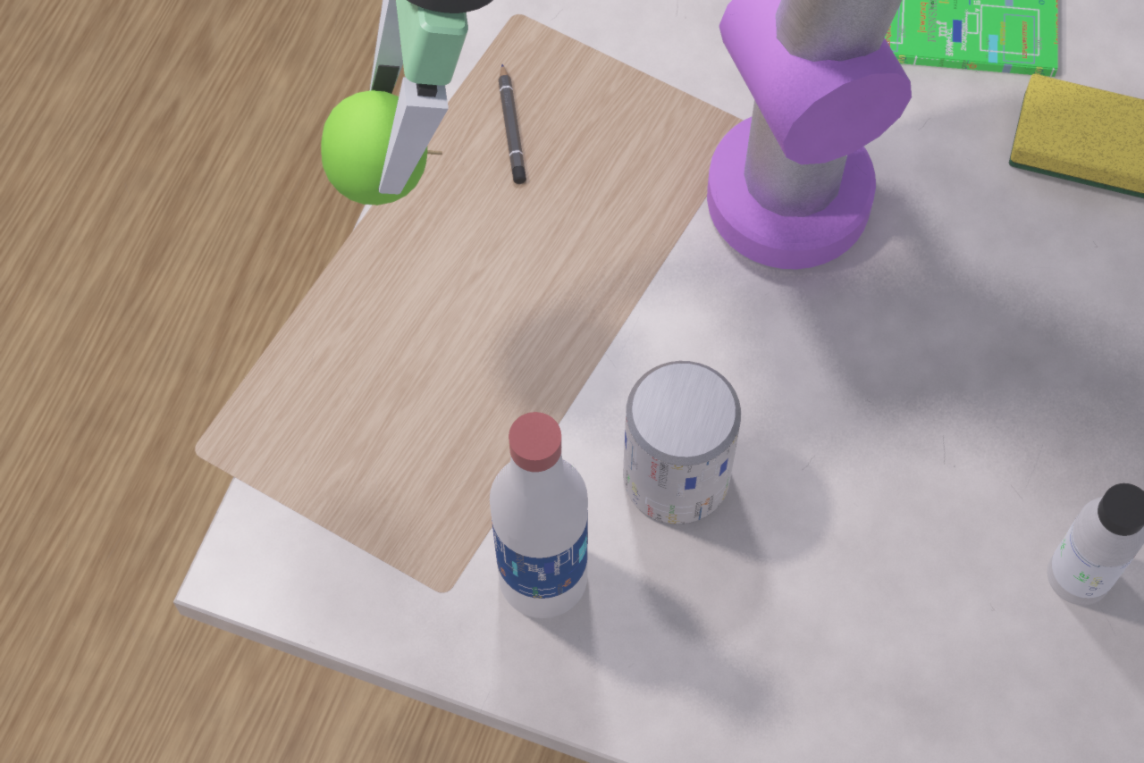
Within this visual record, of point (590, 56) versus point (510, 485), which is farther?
point (590, 56)

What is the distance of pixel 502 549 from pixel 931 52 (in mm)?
551

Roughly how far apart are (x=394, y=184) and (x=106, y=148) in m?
1.467

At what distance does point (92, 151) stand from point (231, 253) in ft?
0.813

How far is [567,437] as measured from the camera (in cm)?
131.5

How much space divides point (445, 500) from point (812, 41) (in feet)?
1.302

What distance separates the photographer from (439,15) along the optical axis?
0.984m

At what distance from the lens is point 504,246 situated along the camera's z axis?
1382mm

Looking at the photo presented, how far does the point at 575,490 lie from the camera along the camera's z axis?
3.693 ft

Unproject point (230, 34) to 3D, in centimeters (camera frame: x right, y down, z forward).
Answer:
(-46.1, -46.9, 253.7)

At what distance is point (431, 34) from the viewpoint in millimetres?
980

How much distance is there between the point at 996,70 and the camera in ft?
4.739

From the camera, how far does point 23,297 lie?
2.363 metres

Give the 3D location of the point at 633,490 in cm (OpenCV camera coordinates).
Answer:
(4.1, 7.4, 127.0)

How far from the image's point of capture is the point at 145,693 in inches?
84.19

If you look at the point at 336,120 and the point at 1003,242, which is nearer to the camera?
the point at 336,120

